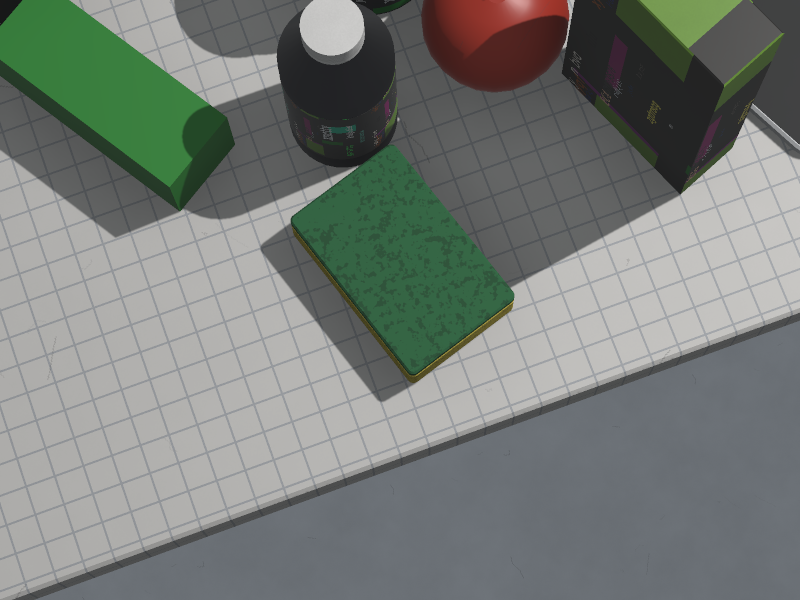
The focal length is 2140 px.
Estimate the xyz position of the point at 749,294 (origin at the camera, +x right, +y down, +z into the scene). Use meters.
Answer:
(0.180, -0.003, 1.104)

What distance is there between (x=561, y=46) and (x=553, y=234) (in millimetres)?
97

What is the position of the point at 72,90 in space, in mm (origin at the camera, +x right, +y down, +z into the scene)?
(-166, -106, 1086)

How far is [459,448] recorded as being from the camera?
202.5 centimetres

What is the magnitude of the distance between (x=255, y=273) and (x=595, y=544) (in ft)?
3.148

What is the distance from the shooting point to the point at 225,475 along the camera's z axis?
3.564ft

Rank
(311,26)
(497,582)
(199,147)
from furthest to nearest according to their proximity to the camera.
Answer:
(497,582)
(199,147)
(311,26)

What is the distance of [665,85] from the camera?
3.315ft

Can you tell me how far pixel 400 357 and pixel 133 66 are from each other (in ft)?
0.659

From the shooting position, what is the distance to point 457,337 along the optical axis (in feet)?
3.523

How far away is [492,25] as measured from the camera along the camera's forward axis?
1.068 metres

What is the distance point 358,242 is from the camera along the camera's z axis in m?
1.086

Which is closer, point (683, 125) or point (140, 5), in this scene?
point (683, 125)

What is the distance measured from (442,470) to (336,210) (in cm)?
95.6

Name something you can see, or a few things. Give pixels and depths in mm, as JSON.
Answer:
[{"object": "block", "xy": [113, 97], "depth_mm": 1085}, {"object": "box", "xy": [672, 74], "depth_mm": 991}]

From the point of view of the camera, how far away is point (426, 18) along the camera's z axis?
1090 millimetres

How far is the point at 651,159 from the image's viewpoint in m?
1.112
